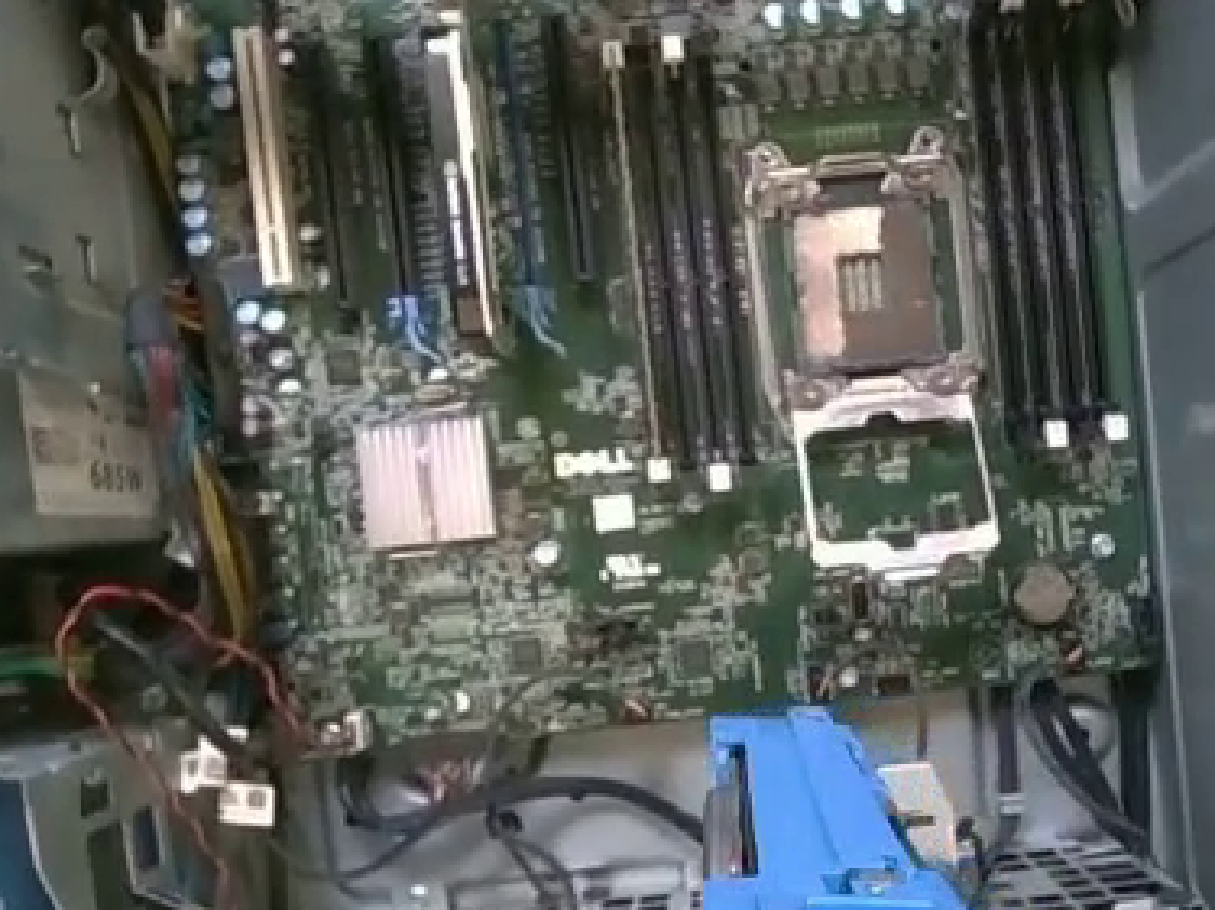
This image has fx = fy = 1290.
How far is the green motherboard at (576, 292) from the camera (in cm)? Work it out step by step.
True size ≈ 31.8 cm
Edge pixels: (214, 332), (1112, 235)
Size in the image = sqrt((1112 - 214)^2 + (332 - 235)^2) = 903 px
Depth = focal length * true size / size in the image = 1290 * 31.8 / 903 = 45.4 cm
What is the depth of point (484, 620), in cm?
46.0
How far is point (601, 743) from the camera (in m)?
0.47
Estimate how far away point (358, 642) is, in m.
0.46
